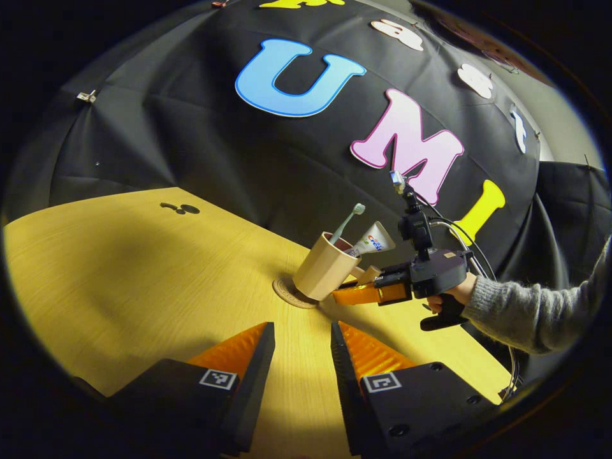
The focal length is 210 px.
closest between the point at 354,336 and the point at 470,283 = the point at 354,336
estimated depth of the point at 208,219 = 0.464m
straight-line distance the point at 156,230 to the point at 277,356 = 0.300m
depth to the point at 277,356 = 0.183m
lens-to-point at 156,230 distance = 0.290m
the point at 247,343 vs the point at 196,164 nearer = the point at 247,343
